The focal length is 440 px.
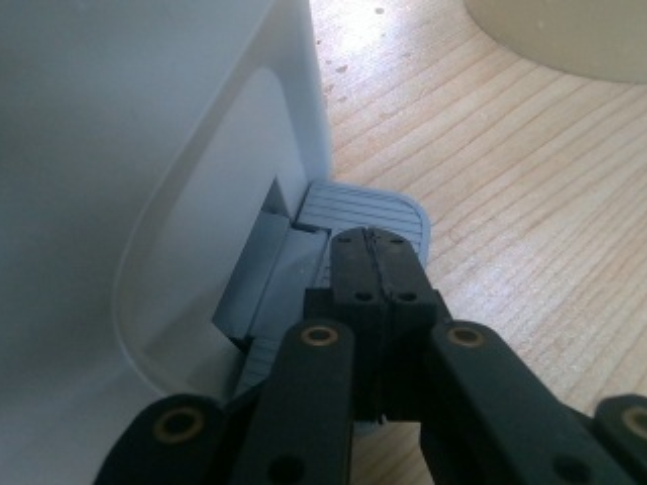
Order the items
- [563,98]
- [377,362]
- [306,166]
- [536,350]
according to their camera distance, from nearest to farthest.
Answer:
[377,362] < [536,350] < [306,166] < [563,98]

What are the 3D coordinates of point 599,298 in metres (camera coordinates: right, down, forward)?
(0.072, 0.014, 0.114)

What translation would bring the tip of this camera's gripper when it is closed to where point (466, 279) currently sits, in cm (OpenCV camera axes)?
(3.0, 0.3, 0.9)

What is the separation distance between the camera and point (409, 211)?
0.13m

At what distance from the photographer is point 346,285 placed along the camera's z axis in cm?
8.2

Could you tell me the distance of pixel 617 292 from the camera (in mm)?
114

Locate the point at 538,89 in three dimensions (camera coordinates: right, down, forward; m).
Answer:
(0.077, -0.055, 0.157)

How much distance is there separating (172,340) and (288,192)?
0.06 metres

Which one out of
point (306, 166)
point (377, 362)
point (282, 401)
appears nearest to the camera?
point (282, 401)

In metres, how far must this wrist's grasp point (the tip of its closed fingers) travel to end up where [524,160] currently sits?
0.07

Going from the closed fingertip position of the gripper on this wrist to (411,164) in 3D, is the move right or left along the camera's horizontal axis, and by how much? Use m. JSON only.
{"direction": "right", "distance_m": 0.020}

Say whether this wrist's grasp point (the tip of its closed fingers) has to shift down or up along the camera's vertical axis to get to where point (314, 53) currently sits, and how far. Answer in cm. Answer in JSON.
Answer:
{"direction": "up", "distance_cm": 5.3}

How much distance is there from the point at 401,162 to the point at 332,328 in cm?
9.0

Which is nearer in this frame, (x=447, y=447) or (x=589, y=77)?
(x=447, y=447)

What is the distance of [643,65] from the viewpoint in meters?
0.15

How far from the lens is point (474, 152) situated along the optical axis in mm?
145

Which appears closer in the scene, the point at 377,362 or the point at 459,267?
the point at 377,362

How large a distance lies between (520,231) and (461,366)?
7.8 centimetres

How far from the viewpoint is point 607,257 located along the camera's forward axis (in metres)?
0.12

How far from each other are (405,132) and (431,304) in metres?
0.09

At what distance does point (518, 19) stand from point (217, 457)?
174 millimetres

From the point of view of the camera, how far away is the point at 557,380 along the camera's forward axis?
0.344 ft

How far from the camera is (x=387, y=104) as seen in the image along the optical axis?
164mm

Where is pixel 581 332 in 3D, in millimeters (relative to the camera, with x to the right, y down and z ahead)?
(65, 23, 110)

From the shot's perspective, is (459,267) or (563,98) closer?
(459,267)

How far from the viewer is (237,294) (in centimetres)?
10.8

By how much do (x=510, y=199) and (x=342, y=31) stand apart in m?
0.11
